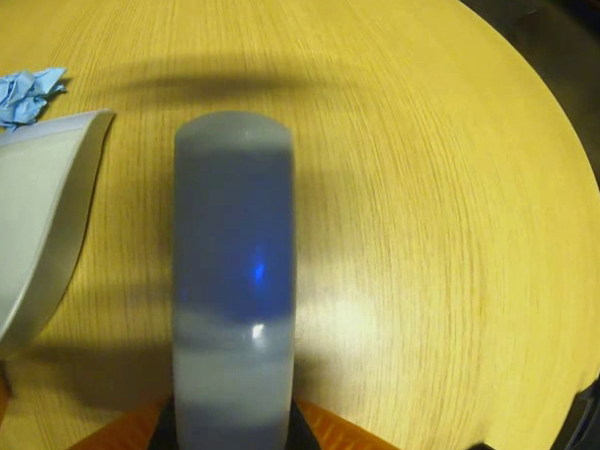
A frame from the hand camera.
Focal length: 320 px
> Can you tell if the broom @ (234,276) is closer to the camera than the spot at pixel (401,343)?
yes
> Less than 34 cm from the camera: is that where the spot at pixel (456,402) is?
yes
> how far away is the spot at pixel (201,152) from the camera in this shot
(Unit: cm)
10.0 cm
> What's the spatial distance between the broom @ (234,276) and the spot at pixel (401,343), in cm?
9.3 cm
